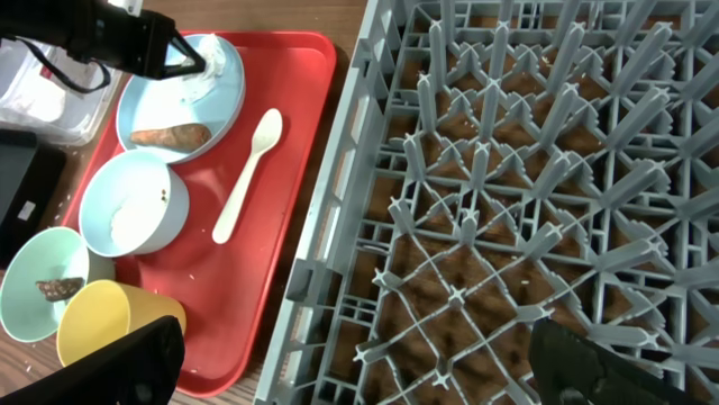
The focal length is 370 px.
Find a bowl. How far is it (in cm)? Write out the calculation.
Pixel: (136, 198)
Opposite edges: (97, 174), (166, 244)
Size in the image = √((166 − 97)² + (244 − 174)²) = 98 px
Real size ≈ 11.5 cm
Distance from the camera = focal length × real size / size in the image = 370 × 11.5 / 98 = 43.4 cm
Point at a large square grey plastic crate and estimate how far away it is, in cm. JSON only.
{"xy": [515, 204], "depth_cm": 32.4}
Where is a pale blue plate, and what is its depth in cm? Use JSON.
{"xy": [153, 108], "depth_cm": 47.6}
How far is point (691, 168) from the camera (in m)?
0.295
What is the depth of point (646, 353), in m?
0.265
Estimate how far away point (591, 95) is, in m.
0.336
